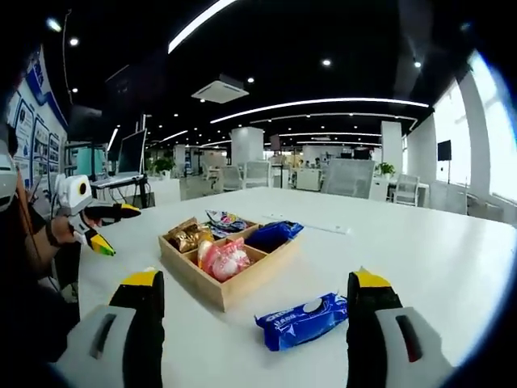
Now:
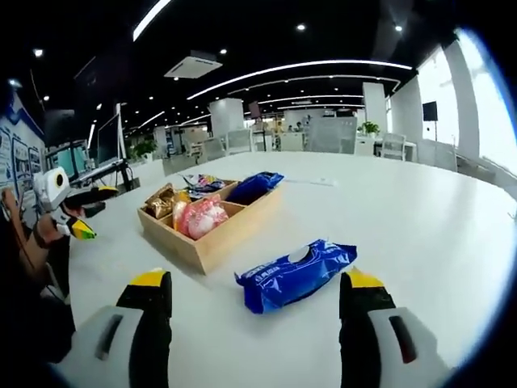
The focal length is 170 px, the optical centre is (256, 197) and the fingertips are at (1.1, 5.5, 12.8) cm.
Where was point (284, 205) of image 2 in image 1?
[301, 253]
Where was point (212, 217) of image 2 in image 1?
[236, 260]
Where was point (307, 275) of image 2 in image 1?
[318, 323]
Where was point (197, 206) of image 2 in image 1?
[221, 247]
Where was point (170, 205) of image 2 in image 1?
[194, 241]
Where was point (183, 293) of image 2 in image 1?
[203, 326]
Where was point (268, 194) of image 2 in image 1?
[288, 243]
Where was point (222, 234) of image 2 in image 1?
[244, 278]
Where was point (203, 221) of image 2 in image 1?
[228, 264]
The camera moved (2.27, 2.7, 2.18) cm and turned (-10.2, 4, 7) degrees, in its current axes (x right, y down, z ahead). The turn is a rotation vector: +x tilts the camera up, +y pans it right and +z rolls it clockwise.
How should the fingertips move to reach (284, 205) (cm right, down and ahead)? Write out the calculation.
In image 1: (301, 253)
Lens distortion: too large to triangulate
Depth by eye ≈ 33.6 cm
Right of the camera ≈ 5.7 cm
Down from the camera ≈ 1.7 cm
From the fingertips = (right, down, depth) − fingertips = (5.7, 1.7, 33.6) − (1.1, 5.5, 12.8) = (4.6, -3.8, 20.8) cm
Between the fingers? no
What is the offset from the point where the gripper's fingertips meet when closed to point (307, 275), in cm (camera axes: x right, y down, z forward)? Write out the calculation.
In image 1: (318, 323)
Lens distortion: too large to triangulate
Depth by eye ≈ 12.9 cm
Right of the camera ≈ 4.4 cm
Down from the camera ≈ 6.6 cm
From the fingertips = (right, down, depth) − fingertips = (4.4, 6.6, 12.9) − (1.1, 5.5, 12.8) = (3.3, 1.1, 0.1) cm
Between the fingers? maybe
